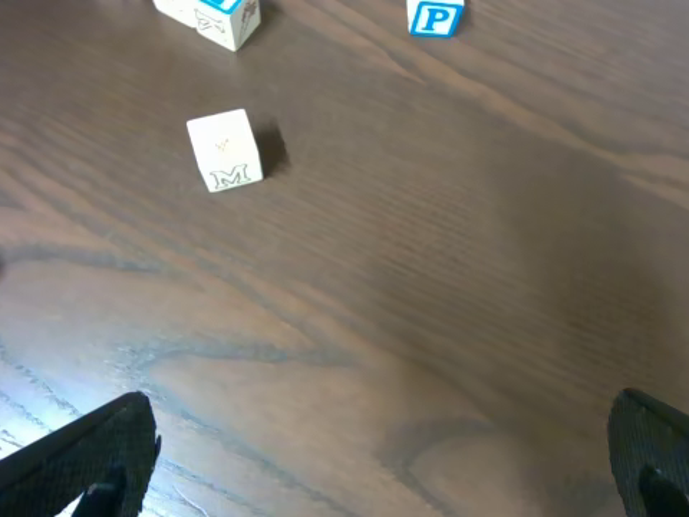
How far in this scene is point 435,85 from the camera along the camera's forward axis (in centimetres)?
29.9

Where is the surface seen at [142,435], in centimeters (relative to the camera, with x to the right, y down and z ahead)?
(-4.0, 3.6, 9.6)

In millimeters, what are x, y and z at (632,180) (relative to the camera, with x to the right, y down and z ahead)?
(189, -51, 292)

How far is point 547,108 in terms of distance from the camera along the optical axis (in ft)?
0.99

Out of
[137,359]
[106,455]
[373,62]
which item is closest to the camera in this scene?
[106,455]

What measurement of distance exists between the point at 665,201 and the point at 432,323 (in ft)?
0.59

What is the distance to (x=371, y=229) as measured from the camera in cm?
26.6

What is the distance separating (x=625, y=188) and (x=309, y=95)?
8.29 inches

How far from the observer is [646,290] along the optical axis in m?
0.27

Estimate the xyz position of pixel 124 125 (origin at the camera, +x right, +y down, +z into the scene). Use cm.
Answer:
(-12.5, -7.6, 27.2)

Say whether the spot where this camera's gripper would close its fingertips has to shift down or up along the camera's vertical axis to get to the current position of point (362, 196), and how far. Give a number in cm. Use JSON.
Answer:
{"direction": "up", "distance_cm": 7.1}

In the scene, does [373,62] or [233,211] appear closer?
[233,211]

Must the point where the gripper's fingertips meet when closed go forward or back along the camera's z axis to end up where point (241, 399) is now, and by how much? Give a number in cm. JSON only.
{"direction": "forward", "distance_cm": 14.0}

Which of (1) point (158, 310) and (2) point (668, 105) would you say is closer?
(1) point (158, 310)

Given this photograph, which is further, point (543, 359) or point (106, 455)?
point (543, 359)

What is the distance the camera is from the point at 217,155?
9.54 inches

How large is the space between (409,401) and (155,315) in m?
0.14

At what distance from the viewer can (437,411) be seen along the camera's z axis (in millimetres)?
240

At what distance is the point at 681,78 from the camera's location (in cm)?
32.0

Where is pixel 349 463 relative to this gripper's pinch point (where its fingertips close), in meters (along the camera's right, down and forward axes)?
(-0.003, 0.067, 0.136)

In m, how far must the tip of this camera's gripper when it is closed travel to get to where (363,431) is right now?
0.15

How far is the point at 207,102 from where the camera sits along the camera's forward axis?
280 mm

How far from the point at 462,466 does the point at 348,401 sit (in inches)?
2.64

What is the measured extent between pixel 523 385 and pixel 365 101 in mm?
192

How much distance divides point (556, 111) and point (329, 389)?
0.23 m

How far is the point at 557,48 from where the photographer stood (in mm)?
317

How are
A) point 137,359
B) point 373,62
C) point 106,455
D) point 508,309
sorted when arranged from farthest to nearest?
point 373,62, point 508,309, point 137,359, point 106,455
